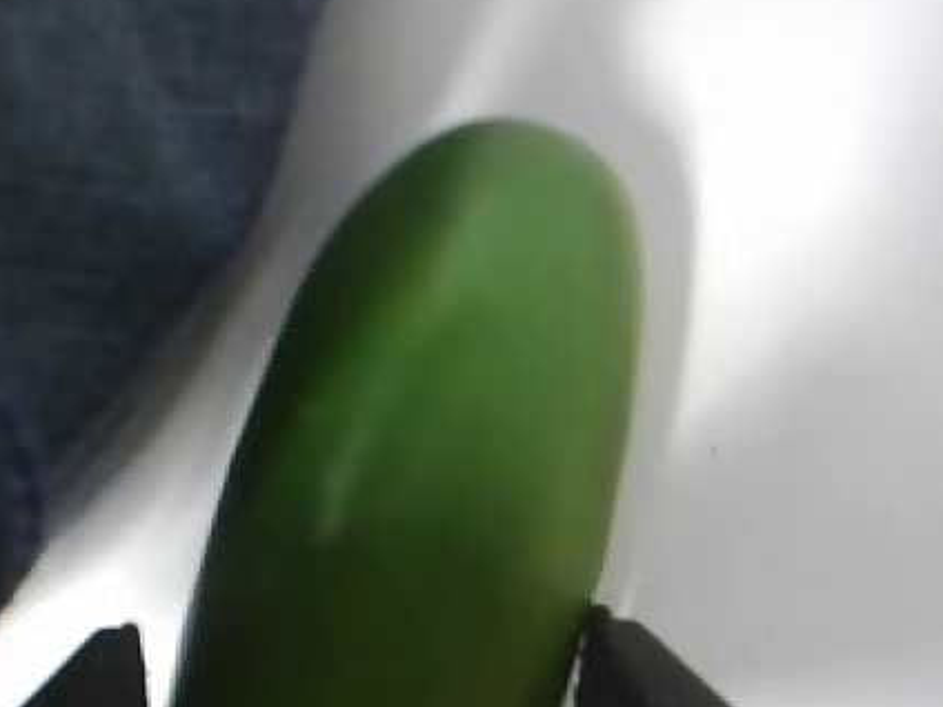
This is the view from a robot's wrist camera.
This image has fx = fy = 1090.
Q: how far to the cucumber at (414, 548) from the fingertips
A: 2 cm
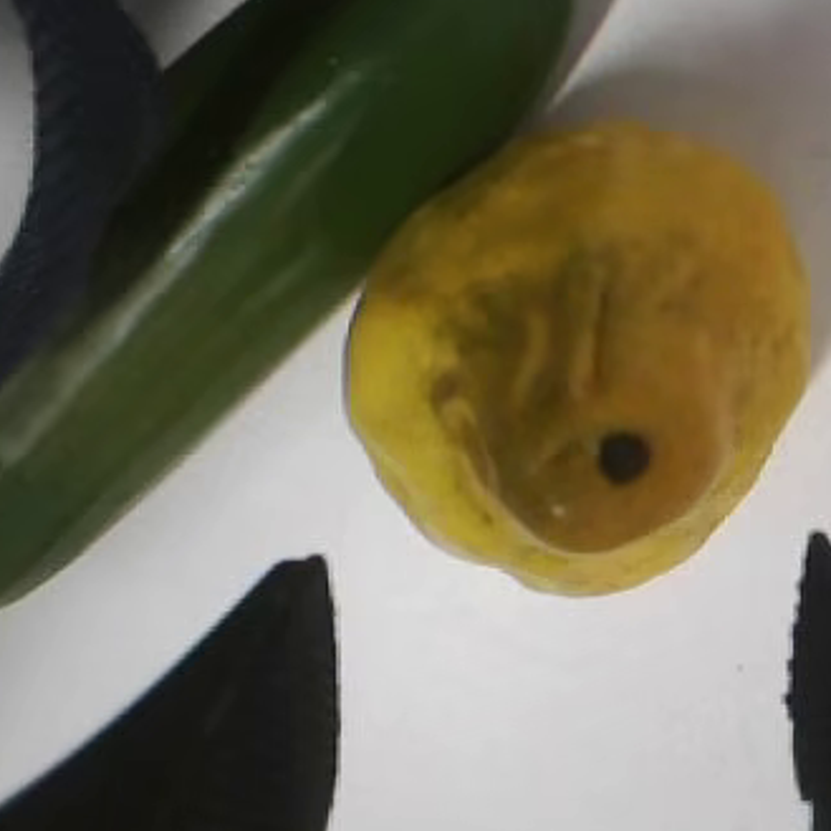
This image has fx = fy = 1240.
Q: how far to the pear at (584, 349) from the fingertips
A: 5 cm
